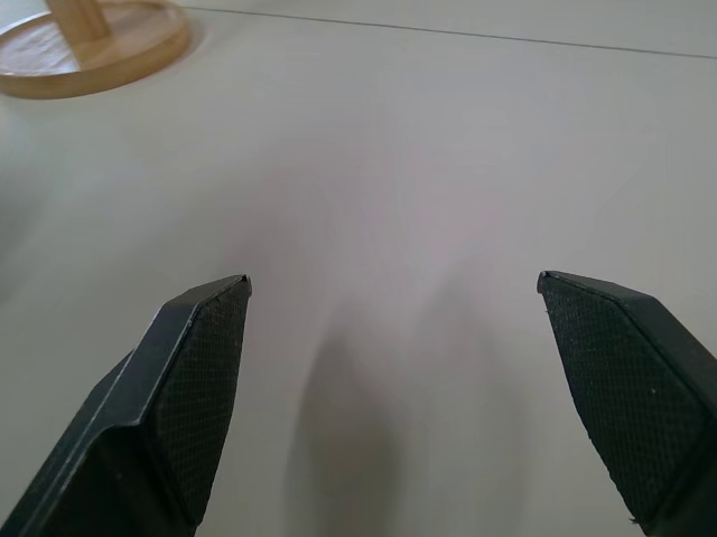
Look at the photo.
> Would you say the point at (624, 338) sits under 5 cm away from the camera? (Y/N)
N
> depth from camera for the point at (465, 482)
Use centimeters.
11.1
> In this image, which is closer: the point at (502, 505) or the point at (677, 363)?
point at (677, 363)
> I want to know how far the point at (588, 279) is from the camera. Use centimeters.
9.1
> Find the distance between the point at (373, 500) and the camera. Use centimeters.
11.1
